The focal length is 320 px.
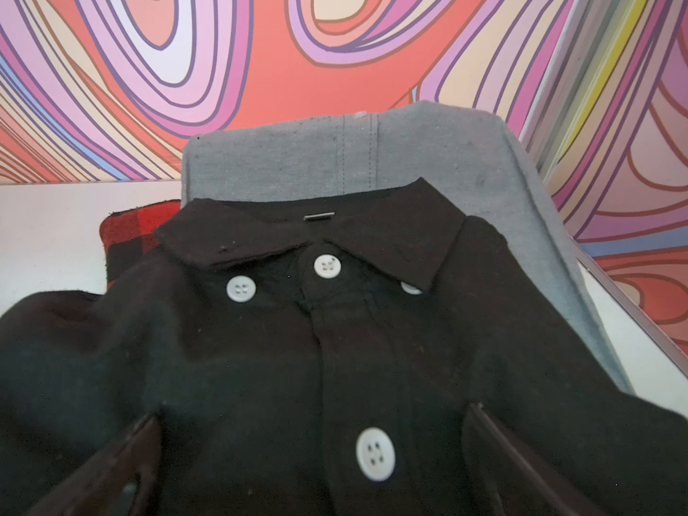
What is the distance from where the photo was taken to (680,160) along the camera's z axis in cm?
29.9

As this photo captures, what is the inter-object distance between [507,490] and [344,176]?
0.617 feet

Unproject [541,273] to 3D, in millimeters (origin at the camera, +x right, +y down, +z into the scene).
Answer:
(120, 9, 205)

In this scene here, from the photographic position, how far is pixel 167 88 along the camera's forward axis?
361 mm

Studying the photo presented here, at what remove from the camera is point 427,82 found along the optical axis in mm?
392

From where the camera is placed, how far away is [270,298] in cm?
13.6

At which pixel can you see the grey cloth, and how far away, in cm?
(322, 161), 22.7 cm

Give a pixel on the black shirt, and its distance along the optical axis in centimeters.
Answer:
(273, 382), 10.4 centimeters

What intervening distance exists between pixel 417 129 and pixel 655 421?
186 mm

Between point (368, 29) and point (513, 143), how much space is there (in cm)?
21.2

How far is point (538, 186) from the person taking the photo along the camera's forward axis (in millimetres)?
235

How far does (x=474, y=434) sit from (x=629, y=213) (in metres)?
0.371

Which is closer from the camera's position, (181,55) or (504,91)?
(181,55)

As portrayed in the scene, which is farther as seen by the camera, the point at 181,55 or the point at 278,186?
the point at 181,55

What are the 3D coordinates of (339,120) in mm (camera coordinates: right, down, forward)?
(-4, -93, 227)

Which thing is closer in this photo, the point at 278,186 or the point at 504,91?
the point at 278,186

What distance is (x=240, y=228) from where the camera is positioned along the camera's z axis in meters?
0.170

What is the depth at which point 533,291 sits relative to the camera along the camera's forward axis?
0.147 m

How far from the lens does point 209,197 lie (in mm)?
224
